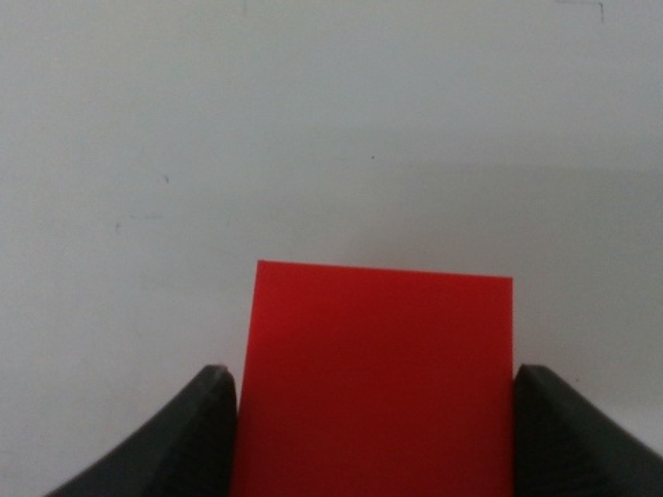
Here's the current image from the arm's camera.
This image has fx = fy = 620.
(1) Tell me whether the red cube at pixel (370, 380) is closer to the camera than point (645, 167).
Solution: Yes
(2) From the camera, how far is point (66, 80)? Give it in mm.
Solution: Somewhere near 198 mm.
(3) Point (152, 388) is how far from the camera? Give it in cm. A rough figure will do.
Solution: The camera is 17 cm from point (152, 388).
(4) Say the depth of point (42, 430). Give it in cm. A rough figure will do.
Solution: 17 cm, roughly.
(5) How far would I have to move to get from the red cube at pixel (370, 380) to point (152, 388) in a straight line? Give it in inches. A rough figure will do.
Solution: ~3 in
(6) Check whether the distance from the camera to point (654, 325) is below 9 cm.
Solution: No
